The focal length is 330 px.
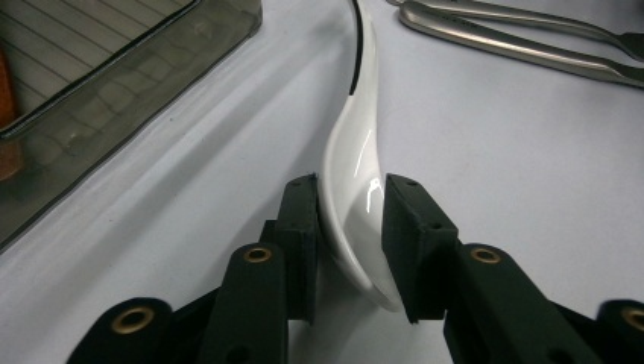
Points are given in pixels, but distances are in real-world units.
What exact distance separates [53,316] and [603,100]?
0.778ft

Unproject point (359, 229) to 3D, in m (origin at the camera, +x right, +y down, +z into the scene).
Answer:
(0.011, 0.015, 0.101)

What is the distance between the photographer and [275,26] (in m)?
0.159

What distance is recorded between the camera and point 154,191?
0.378 feet

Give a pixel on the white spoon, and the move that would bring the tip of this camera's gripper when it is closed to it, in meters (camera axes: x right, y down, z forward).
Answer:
[353, 175], offset (0.000, -0.010, -0.006)

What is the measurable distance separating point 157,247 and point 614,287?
15.9 centimetres

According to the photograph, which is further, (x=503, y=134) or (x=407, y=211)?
(x=503, y=134)

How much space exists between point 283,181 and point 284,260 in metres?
0.060

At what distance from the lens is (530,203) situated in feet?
0.422

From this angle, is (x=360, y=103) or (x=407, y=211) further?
(x=360, y=103)

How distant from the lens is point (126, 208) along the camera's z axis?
0.365 ft

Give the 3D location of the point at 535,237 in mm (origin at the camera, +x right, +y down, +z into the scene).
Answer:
(80, 21, 122)

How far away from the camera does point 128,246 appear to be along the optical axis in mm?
106

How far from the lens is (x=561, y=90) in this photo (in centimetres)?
15.9

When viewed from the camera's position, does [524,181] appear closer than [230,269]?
No

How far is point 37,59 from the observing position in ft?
0.437

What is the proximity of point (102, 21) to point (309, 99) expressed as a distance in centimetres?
10.0

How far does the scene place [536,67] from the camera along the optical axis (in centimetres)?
16.5
